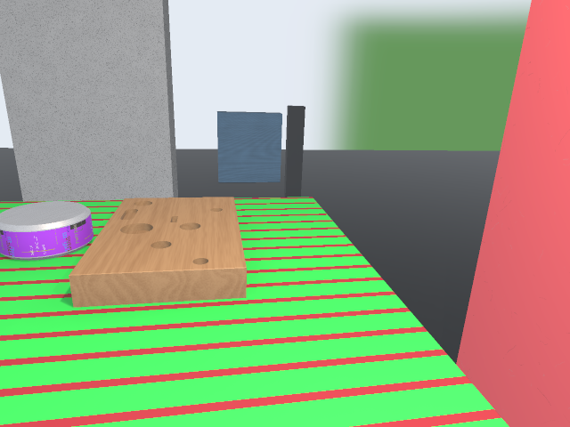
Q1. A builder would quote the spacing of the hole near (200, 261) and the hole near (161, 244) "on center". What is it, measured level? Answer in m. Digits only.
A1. 0.051

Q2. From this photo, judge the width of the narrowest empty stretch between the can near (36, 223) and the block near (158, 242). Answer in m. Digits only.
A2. 0.020

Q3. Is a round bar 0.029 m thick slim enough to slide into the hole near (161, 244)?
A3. No.

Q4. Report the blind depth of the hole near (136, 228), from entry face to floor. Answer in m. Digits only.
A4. 0.008

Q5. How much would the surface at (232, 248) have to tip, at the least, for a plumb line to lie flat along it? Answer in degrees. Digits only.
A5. 90

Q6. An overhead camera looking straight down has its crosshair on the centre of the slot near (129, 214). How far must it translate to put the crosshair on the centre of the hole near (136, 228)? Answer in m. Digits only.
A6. 0.047

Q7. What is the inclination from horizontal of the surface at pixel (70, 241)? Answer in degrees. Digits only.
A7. 90

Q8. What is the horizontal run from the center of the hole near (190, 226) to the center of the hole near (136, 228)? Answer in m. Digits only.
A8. 0.050

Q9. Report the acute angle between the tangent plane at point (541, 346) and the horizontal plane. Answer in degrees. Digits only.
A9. 90

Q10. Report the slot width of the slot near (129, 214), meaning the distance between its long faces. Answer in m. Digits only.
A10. 0.013

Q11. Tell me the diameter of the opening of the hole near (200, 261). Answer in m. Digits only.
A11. 0.013

